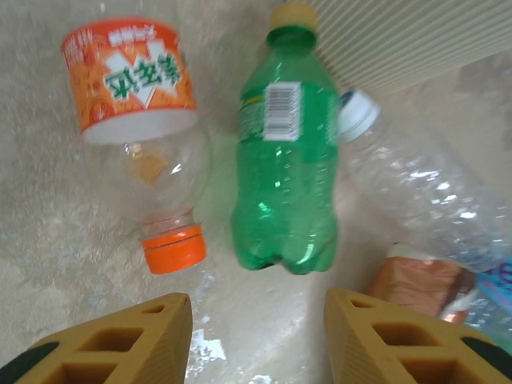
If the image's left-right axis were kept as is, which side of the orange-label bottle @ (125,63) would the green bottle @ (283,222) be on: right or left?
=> right
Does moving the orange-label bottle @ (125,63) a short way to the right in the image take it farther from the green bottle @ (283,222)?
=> no
